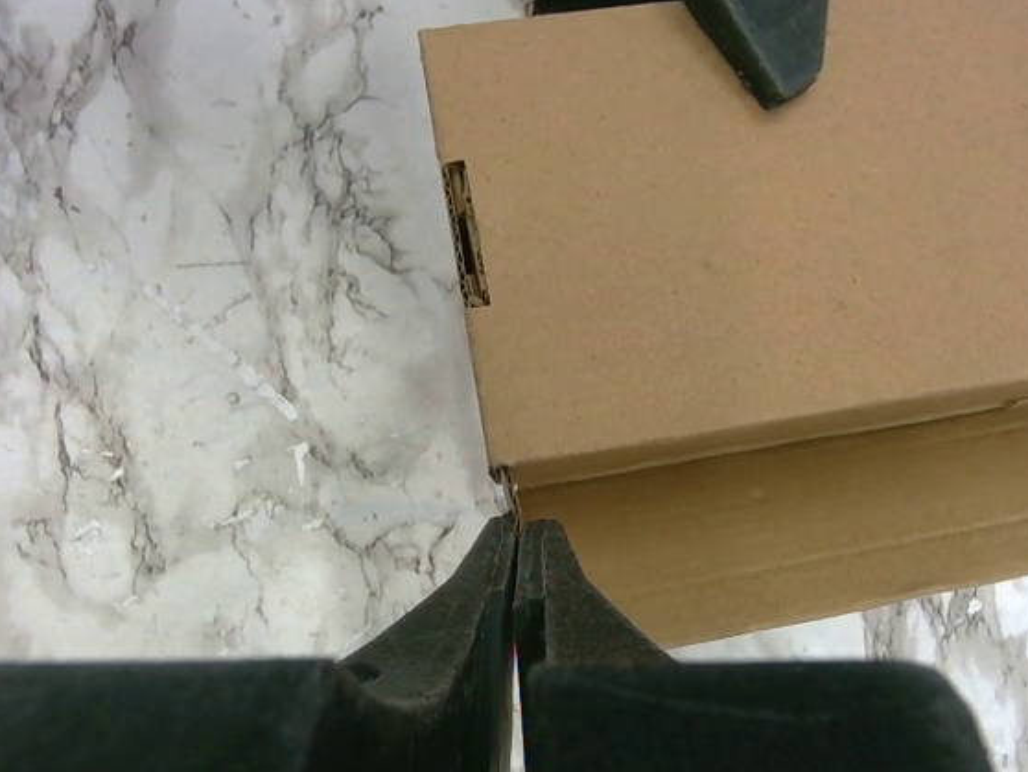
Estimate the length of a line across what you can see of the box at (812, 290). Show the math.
Physical span ~ 12.1 cm
Edge pixels: (791, 103), (849, 608)
Span in the image = sqrt((849 - 791)**2 + (608 - 103)**2) = 508 px
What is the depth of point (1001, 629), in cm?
43.8
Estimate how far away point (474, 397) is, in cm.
36.6
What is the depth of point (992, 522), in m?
0.189
